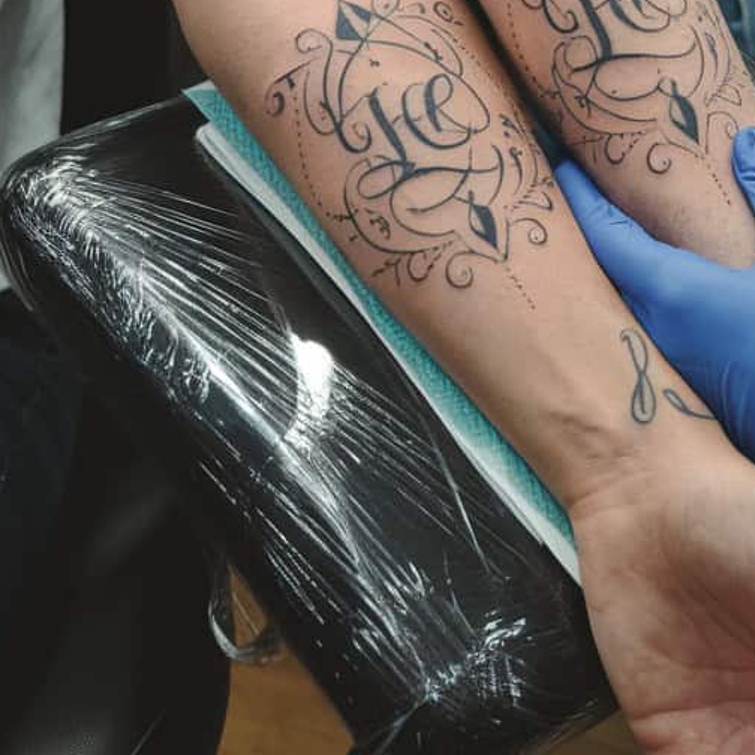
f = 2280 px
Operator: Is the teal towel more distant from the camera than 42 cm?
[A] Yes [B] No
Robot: [A]
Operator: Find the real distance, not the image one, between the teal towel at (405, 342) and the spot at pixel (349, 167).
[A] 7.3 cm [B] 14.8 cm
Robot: [A]
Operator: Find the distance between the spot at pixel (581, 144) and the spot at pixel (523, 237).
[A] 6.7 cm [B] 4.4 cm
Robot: [A]
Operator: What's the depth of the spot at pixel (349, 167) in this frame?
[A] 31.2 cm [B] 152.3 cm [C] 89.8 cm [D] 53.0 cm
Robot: [C]
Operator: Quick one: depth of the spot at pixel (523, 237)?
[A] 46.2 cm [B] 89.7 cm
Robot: [B]
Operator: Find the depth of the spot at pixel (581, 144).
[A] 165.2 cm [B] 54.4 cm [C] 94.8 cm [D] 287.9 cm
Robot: [C]
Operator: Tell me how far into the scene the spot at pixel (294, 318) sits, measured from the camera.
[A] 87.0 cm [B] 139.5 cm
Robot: [A]
